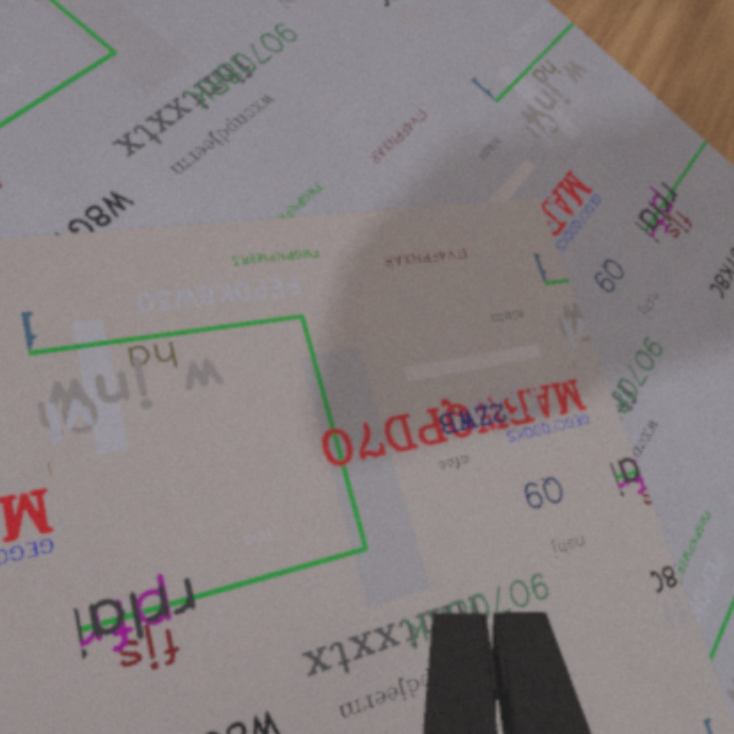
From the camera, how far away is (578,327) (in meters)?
0.20

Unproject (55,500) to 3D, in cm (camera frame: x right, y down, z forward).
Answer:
(-6.8, 3.0, 14.8)

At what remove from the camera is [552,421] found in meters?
0.19

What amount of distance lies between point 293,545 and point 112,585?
0.04m

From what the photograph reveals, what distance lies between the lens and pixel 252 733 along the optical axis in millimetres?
140

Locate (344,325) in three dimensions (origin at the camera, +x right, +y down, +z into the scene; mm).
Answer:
(-6, -11, 182)

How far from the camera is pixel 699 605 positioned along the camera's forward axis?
0.18 meters

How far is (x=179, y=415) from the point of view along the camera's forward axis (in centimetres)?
16.2

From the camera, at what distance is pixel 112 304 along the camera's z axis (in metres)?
0.17

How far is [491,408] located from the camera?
184mm

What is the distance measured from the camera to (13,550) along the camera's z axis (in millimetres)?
142

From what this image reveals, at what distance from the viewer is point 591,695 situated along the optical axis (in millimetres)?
160

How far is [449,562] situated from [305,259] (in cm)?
9.0

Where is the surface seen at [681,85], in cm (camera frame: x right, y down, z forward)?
(12.4, -11.0, 26.0)

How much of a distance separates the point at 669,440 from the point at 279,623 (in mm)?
128

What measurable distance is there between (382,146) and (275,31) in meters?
0.05
